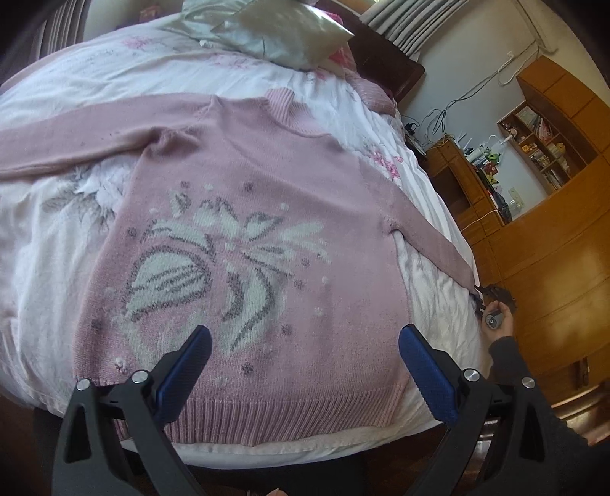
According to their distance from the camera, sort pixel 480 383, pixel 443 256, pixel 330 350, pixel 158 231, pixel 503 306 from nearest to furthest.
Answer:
pixel 480 383
pixel 158 231
pixel 330 350
pixel 503 306
pixel 443 256

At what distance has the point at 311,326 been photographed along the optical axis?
26.1cm

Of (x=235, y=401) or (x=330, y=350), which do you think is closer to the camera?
(x=235, y=401)

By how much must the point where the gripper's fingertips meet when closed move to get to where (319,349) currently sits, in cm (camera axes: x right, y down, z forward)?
(1.7, 7.0, 12.4)

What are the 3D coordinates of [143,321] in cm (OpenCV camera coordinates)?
(-14.7, 5.7, 16.9)

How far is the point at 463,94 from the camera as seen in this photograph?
1.414 metres

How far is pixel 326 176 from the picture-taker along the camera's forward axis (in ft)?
1.314

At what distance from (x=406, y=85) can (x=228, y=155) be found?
1.906m

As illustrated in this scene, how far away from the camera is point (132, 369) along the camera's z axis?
0.148 metres

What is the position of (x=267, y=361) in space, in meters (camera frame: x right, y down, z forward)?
(-0.038, 0.104, 0.218)

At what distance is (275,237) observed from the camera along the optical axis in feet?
0.942

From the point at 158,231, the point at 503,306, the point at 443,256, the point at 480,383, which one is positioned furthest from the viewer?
the point at 443,256

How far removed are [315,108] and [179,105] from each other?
1.189ft

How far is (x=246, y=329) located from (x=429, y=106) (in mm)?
2385

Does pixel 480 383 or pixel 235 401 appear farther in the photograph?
pixel 235 401

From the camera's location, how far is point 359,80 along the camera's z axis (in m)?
0.955

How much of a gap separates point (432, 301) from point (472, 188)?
70.14 inches

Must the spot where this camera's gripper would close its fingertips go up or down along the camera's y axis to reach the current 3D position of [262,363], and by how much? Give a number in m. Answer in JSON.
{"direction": "down", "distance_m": 0.070}

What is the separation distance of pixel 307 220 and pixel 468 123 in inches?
99.83

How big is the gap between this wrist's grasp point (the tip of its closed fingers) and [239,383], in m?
0.125

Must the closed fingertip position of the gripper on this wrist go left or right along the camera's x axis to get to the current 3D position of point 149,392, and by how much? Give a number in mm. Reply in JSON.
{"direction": "left", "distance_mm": 58}

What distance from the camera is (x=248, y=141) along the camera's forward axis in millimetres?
332

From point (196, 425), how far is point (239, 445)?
64mm

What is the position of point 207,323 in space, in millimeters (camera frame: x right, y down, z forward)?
(-92, 62, 203)

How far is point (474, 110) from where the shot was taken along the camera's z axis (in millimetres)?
1522

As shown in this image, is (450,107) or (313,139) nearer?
(313,139)

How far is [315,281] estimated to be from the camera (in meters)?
0.289
